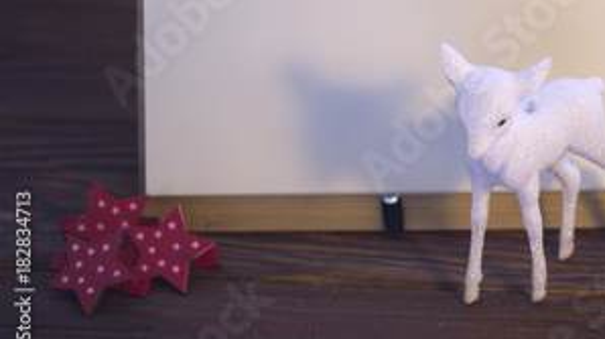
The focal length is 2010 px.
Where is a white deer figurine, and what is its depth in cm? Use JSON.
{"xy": [530, 149], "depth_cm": 74.8}
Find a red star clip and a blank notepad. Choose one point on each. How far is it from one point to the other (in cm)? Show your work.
Red star clip: at (167, 250), depth ≈ 78.5 cm
Blank notepad: at (370, 13), depth ≈ 80.9 cm
Gap in the image plane ≈ 12.2 cm
Depth gap = 80.9 - 78.5 = 2.4 cm
Distance = √(gap in the image plane² + depth gap²) = √(12.2² + 2.4²) = 12.4 cm
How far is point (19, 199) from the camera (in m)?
0.829
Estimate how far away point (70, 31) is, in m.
0.928
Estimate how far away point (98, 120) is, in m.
0.878
